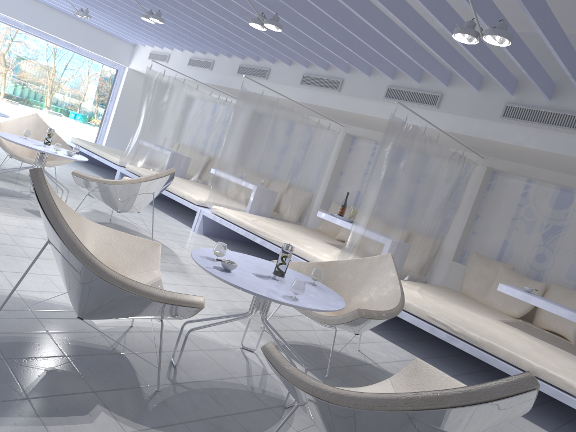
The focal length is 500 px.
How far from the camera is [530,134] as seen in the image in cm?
462

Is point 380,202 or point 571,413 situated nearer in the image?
point 571,413

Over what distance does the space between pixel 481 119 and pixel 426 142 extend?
61cm

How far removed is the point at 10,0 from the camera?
8.36 meters

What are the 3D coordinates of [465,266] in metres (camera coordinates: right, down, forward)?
(2.08, 0.59, 5.84)

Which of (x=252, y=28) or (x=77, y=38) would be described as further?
(x=77, y=38)

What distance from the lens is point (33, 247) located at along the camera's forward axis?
347 centimetres

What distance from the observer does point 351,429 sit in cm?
150

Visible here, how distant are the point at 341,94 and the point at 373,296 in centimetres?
350

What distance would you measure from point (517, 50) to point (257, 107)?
126 inches

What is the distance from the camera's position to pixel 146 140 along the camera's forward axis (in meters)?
7.74

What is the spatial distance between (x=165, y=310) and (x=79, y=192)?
15.1 feet

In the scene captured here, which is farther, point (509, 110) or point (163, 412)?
point (509, 110)

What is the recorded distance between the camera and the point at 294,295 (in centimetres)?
235

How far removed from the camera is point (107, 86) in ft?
38.3

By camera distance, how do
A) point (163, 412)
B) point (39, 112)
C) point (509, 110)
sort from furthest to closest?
point (39, 112) → point (509, 110) → point (163, 412)

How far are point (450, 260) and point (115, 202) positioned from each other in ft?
12.6

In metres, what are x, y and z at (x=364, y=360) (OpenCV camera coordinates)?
(0.54, 1.01, 3.48)

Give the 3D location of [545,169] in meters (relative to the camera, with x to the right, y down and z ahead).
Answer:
(2.79, -0.51, 5.40)

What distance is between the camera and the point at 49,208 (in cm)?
194

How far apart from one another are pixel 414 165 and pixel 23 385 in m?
3.97

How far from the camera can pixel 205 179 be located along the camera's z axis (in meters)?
8.76

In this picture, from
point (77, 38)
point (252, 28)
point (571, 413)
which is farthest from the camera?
point (77, 38)
